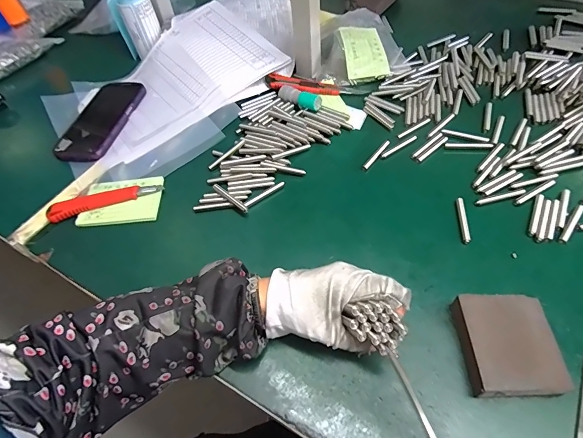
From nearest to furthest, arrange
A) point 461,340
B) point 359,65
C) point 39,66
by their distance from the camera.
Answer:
point 461,340 → point 359,65 → point 39,66

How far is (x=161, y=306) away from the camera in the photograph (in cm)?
30.5

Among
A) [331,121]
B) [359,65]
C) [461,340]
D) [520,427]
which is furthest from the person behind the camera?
[359,65]

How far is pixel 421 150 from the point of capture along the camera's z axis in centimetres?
47.3

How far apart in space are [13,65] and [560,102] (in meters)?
0.93

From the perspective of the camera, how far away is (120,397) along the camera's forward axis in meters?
0.30

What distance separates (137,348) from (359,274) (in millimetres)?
188

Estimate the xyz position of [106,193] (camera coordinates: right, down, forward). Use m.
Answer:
(-0.234, -0.032, 0.462)

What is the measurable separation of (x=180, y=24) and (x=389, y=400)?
654 mm

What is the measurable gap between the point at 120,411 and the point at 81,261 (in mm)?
189

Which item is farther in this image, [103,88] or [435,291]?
[103,88]

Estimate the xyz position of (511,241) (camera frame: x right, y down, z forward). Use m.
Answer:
(0.232, 0.024, 0.384)

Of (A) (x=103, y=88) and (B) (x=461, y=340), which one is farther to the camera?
(A) (x=103, y=88)

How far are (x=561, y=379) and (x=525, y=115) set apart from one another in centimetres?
35.7

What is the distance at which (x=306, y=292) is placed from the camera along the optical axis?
1.007ft

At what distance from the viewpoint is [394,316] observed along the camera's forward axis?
0.28 m

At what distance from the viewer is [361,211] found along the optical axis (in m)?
0.42

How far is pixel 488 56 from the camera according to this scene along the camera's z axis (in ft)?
1.90

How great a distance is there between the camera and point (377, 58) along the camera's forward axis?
56.9 cm

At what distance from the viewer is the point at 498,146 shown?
1.524 ft

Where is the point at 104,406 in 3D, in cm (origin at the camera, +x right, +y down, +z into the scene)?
(-15.1, 15.1, 29.4)

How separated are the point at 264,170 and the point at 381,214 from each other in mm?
156

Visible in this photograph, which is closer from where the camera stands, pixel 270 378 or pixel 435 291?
pixel 270 378
